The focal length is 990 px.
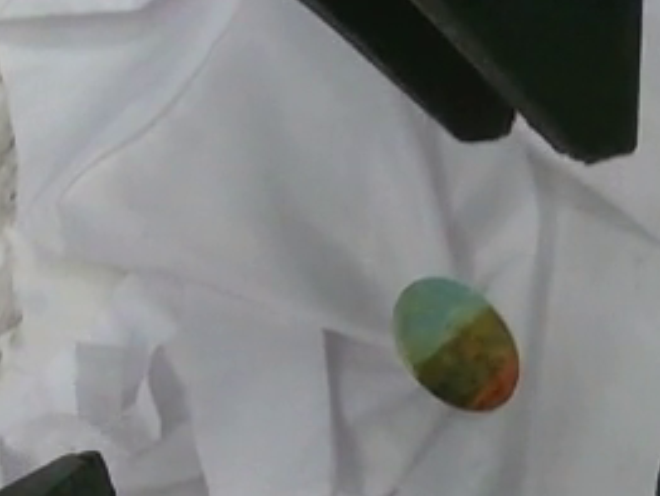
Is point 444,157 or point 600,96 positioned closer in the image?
point 600,96

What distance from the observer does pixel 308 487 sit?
0.266 metres

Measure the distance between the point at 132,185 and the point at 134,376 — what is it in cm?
7.6

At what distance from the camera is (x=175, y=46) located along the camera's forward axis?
404 mm

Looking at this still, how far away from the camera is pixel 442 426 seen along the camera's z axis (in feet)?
0.888

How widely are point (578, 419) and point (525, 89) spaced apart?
0.165 metres

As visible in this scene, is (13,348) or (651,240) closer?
(651,240)

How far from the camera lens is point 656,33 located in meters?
0.339

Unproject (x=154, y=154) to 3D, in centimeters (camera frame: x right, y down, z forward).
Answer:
(-6.1, -3.2, 36.2)

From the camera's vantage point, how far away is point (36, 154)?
16.16 inches

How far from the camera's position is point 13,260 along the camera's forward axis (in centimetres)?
39.4

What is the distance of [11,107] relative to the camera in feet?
1.390

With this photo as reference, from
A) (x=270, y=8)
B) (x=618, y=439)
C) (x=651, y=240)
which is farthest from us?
(x=270, y=8)

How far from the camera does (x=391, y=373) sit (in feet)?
0.902

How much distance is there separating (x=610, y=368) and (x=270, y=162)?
125 mm

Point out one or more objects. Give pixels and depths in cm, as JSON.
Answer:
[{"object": "brooch", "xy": [457, 343], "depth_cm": 27.8}]

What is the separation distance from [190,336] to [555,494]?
12.3 cm

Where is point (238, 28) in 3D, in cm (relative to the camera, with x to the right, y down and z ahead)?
(-3.0, -7.3, 34.7)
